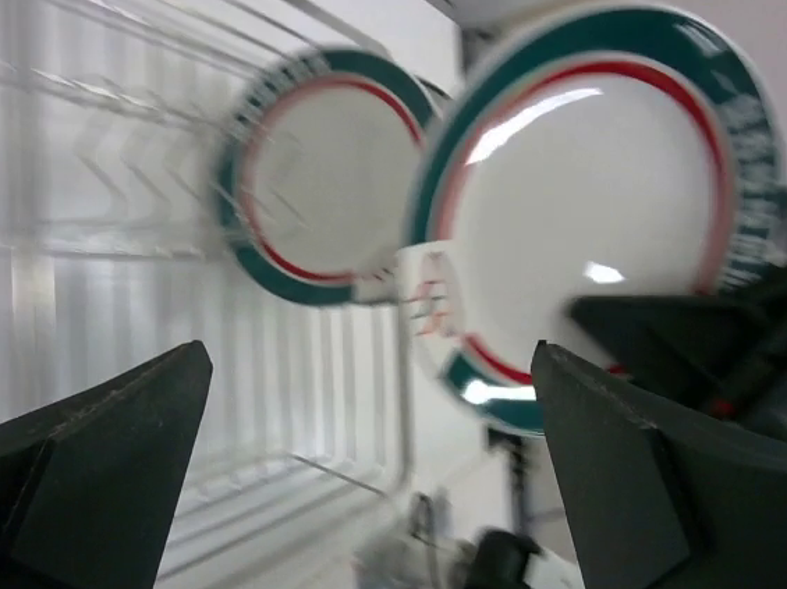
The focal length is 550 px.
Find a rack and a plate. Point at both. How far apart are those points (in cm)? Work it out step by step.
Rack: at (106, 61), depth ~ 38.8 cm
Plate: at (605, 159), depth ~ 25.5 cm
Offset in the image plane ~ 32.1 cm
Depth offset = 38.8 - 25.5 = 13.3 cm
Total distance = sqrt(offset in the image plane**2 + depth offset**2) = sqrt(32.1**2 + 13.3**2) = 34.7 cm
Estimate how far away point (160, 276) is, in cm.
41.6
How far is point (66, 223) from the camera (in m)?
0.36
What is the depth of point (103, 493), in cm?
9.4
